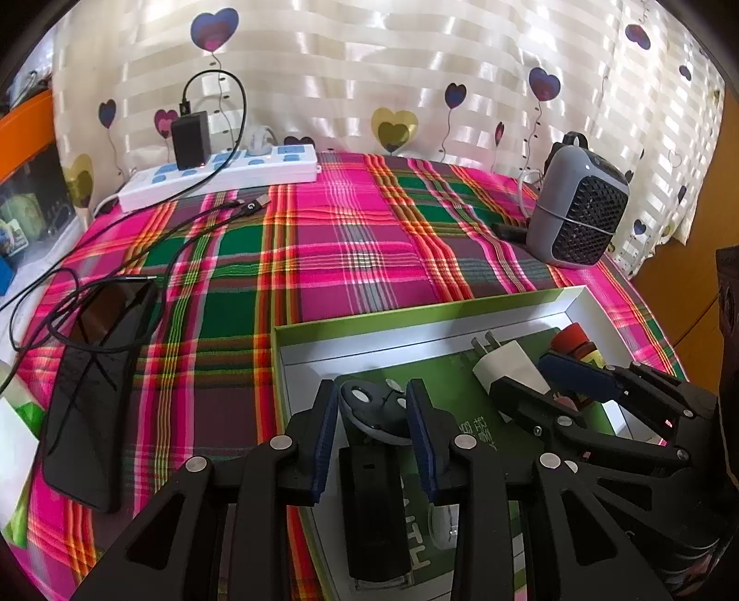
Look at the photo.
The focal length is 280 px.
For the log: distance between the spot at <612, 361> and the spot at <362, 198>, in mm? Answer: 285
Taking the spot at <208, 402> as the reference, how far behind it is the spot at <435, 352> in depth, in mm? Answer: 39
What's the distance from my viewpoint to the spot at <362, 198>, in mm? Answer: 285
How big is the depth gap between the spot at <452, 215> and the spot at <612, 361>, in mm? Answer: 125
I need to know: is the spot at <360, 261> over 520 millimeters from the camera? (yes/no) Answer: No.
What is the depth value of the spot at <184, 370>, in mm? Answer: 137
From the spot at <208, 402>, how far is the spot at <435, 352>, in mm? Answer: 134
